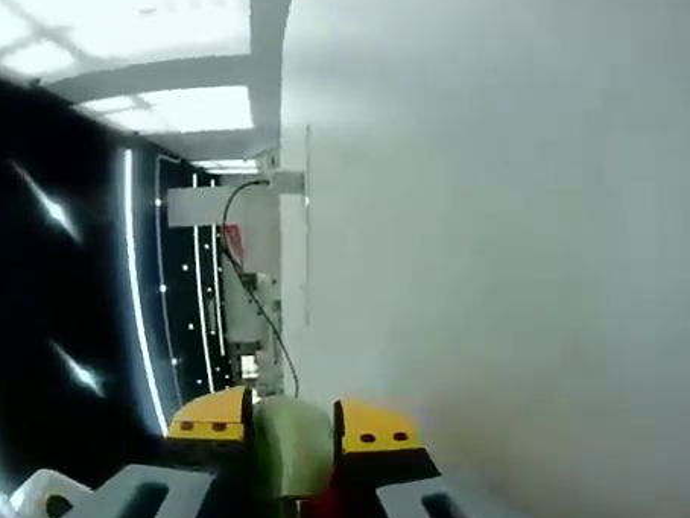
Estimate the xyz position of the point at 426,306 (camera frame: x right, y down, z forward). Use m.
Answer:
(0.035, 0.020, 0.136)

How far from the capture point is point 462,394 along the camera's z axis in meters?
0.106

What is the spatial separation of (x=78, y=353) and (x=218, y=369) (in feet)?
11.474

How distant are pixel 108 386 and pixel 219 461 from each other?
4.039m

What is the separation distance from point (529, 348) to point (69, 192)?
3.616 metres

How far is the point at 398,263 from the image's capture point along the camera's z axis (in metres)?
0.164

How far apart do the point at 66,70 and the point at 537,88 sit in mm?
2623

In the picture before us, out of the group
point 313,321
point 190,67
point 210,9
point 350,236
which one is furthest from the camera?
point 190,67

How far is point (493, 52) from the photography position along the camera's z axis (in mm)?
76

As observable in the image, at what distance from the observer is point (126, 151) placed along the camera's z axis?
127.81 inches

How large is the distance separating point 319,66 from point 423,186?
28.3cm

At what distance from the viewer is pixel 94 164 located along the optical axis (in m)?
2.677

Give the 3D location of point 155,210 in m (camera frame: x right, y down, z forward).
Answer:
(-2.980, -0.758, 4.415)

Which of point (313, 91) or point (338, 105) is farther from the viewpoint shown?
point (313, 91)

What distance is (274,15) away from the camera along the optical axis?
4.246ft

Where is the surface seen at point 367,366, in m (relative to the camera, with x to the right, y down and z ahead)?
(0.016, 0.076, 0.217)

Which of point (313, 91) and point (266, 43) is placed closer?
point (313, 91)

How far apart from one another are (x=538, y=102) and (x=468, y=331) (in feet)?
0.251

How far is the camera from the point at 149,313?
4102mm

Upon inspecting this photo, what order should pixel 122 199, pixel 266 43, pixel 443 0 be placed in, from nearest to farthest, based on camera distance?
pixel 443 0
pixel 266 43
pixel 122 199

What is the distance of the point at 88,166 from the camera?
2563 mm

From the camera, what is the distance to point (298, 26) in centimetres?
49.8
